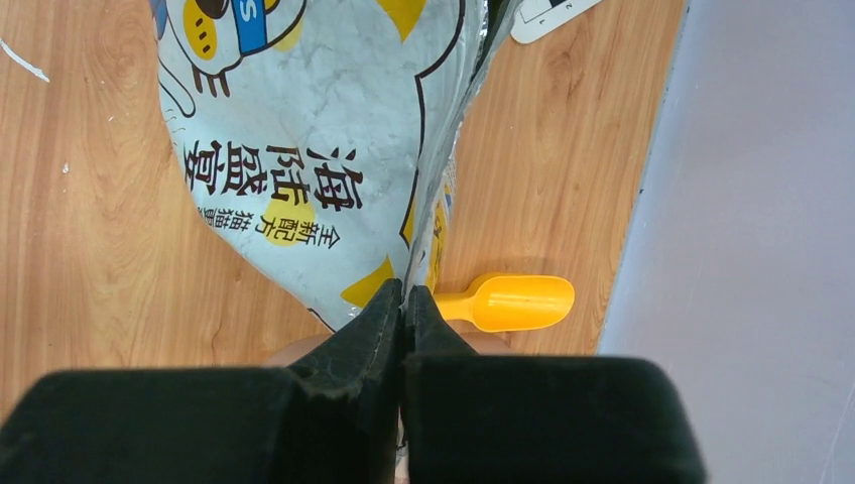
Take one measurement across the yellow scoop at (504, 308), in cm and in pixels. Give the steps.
True size ≈ 5.9 cm
Endpoints: (504, 274), (504, 331)
Size in pixels = 331 - 274 = 57 px
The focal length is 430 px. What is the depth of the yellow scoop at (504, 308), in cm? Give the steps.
Distance from the camera = focal length * true size / size in pixels = 430 * 5.9 / 57 = 44.5 cm
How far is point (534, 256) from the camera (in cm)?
49.3
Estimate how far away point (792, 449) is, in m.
0.39
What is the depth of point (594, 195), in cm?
51.2
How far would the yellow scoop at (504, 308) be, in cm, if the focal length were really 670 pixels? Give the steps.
Distance from the camera = focal length * true size / size in pixels = 670 * 5.9 / 57 = 69.4 cm
